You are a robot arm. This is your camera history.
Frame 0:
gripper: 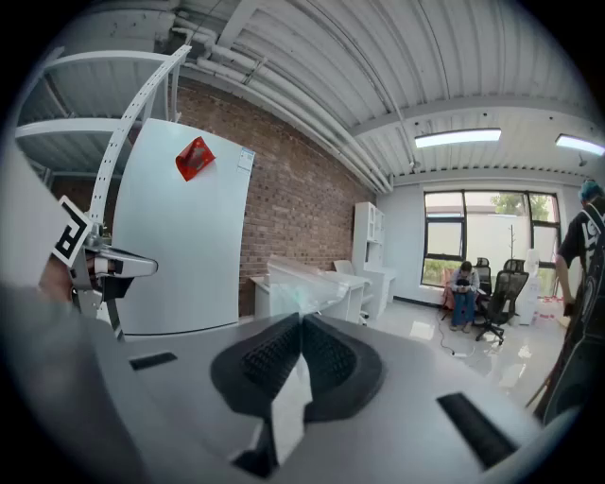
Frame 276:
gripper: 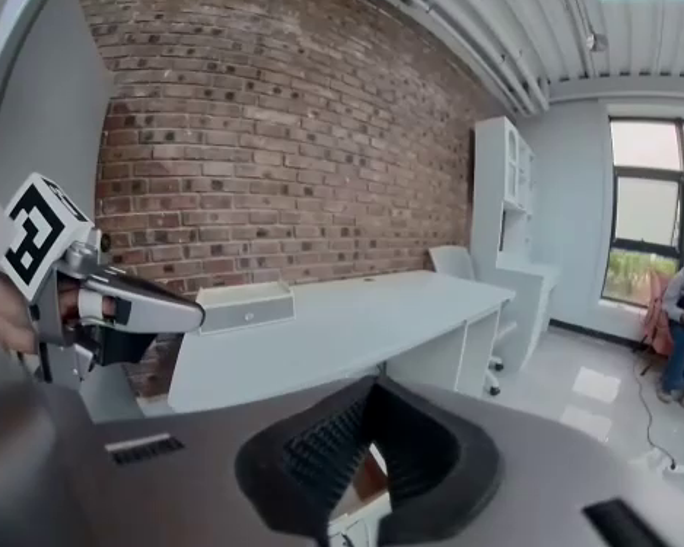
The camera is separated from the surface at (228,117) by 0.70 m.
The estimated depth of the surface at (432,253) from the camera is 1.35 m.
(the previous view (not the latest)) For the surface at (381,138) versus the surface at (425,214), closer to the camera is the surface at (381,138).
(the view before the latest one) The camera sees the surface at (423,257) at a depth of 2.58 m.
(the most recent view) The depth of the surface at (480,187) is 1.42 m.
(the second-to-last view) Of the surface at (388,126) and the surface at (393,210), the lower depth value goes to the surface at (388,126).
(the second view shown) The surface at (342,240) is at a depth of 1.06 m.
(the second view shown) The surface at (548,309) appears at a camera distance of 1.81 m.
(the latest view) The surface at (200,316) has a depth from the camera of 0.19 m.
